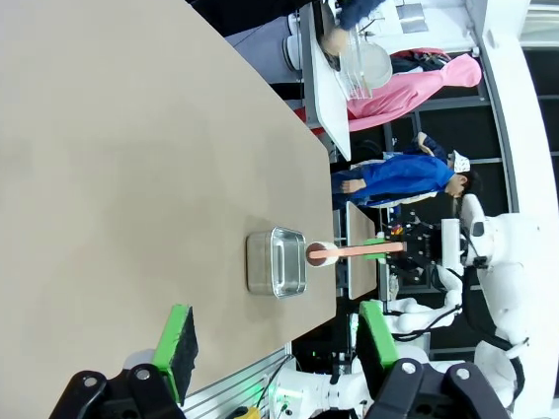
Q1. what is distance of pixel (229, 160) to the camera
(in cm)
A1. It's roughly 60.4 cm from the lens.

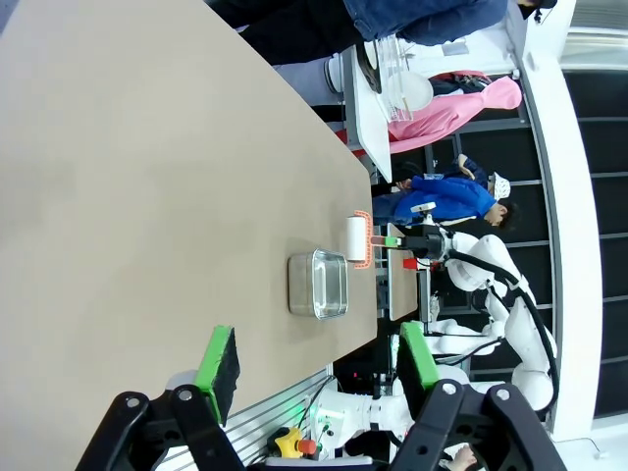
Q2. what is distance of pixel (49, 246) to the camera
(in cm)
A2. It's roughly 24.0 cm from the lens.

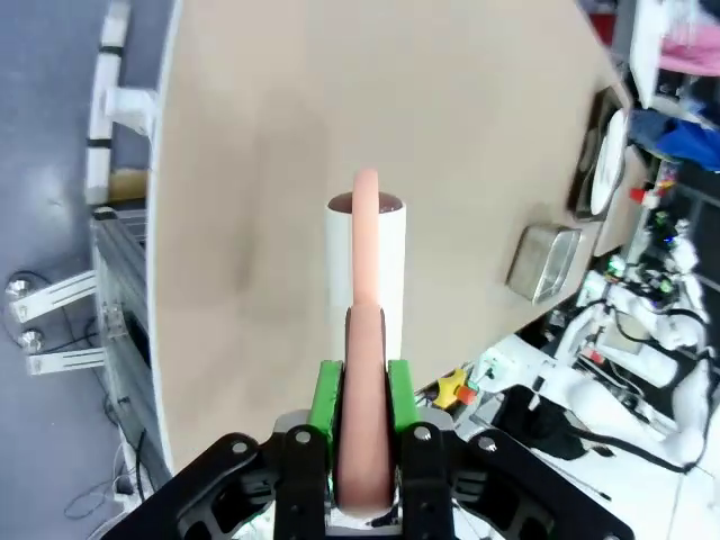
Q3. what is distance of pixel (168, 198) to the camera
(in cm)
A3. It's roughly 20.5 cm from the lens.

